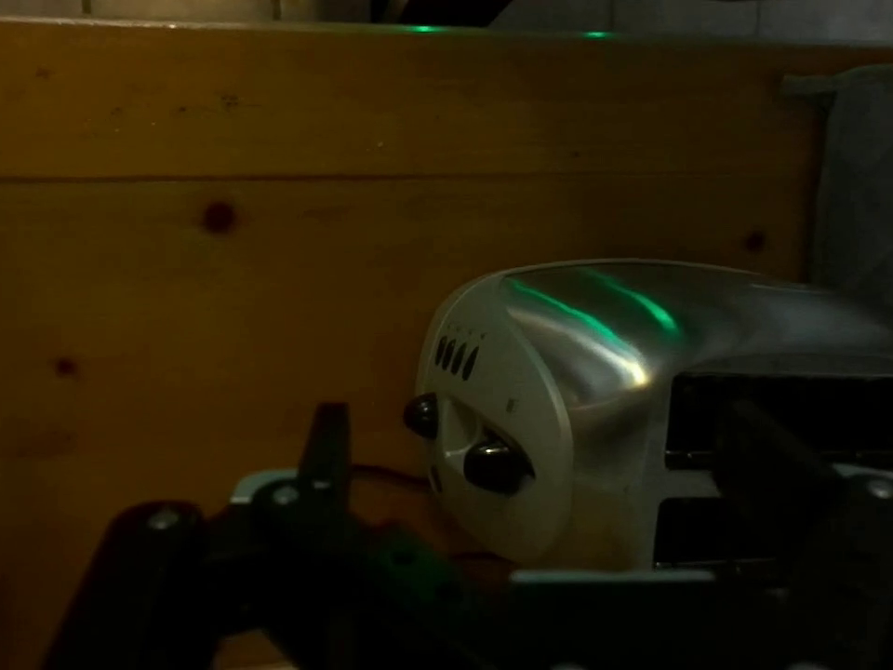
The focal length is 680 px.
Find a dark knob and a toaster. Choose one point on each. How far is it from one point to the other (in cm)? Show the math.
Dark knob: at (497, 466), depth ≈ 27.2 cm
Toaster: at (592, 355), depth ≈ 27.3 cm
Difference in the image plane ≈ 5.9 cm
Depth difference = 27.3 − 27.2 = 0.1 cm
Distance = √(difference in the image plane² + depth difference²) = √(5.9² + 0.1²) = 5.9 cm
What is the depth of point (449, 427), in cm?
34.2
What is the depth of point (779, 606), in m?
0.081
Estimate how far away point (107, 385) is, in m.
0.393
